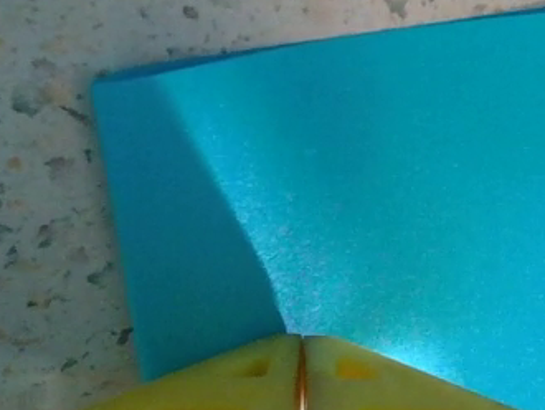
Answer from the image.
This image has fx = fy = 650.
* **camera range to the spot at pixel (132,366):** 86 mm
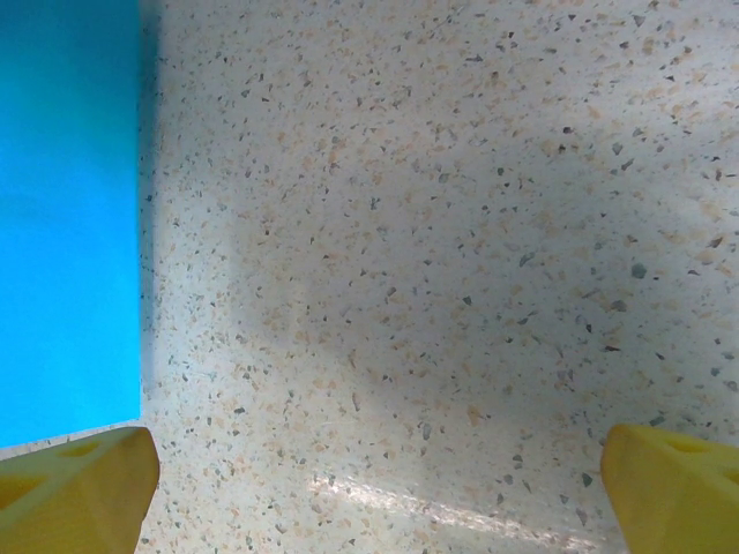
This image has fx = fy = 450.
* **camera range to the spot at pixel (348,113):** 163 mm
